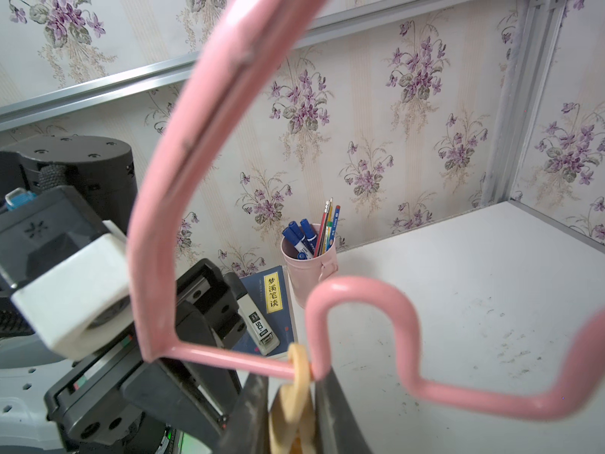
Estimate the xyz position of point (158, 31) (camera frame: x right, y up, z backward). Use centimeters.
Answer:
(-22.4, 28.1, -37.9)

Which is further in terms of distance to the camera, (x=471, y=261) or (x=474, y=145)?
(x=474, y=145)

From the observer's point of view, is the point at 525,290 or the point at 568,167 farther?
the point at 568,167

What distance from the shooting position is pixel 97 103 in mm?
380

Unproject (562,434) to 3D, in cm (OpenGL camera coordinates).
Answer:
(27.2, -20.3, -28.4)

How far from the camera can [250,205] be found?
55.2 cm

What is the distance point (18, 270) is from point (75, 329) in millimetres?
23

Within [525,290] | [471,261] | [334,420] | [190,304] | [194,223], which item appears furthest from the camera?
[194,223]

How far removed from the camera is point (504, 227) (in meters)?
0.54

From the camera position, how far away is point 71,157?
0.423ft

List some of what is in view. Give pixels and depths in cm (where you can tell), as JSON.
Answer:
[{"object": "pink hanger", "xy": [166, 196]}, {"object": "peach clip", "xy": [296, 393], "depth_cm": 8.0}, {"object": "stapler", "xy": [256, 326], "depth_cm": 39.8}, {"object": "blue book", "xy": [273, 299], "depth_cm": 48.4}]

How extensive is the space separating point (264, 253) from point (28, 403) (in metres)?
0.44

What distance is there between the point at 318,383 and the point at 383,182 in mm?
566

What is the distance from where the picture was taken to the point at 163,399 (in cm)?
11.7

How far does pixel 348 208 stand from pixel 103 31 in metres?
0.53

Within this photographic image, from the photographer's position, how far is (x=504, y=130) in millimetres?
578

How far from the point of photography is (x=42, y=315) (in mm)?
68

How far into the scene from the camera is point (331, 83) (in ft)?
1.55
